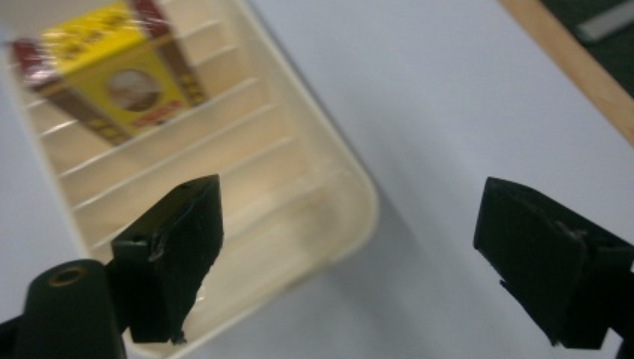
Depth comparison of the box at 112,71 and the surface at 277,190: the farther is the surface at 277,190.
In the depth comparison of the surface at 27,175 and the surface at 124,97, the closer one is the surface at 124,97.
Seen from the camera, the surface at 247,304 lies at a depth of 21.8 centimetres.
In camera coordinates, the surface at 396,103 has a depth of 27.3 centimetres.
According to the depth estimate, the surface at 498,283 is 23.6 centimetres from the camera.
